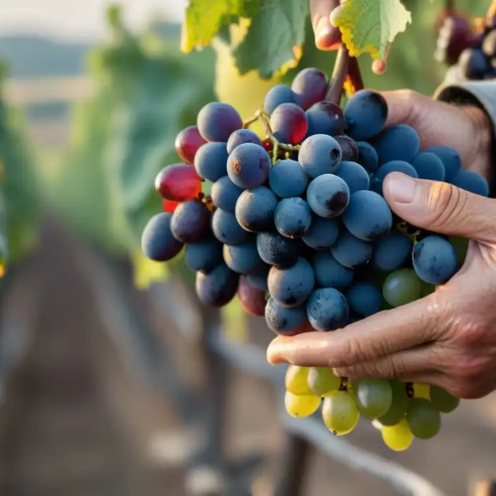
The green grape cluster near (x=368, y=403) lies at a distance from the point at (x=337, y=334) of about 4.2 cm.
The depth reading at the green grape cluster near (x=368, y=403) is 49.0 cm.
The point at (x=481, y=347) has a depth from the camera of 50.1 cm.
